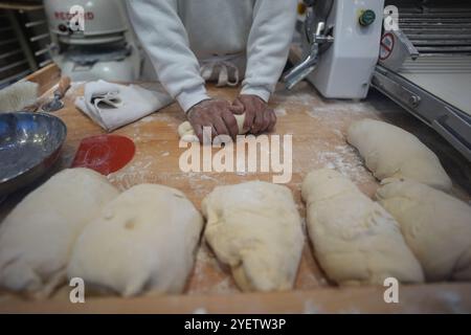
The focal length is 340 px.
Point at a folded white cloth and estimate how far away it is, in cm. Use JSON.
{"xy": [120, 103], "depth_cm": 99.9}
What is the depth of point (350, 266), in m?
0.573
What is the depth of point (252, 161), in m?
0.862
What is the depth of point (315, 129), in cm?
98.3
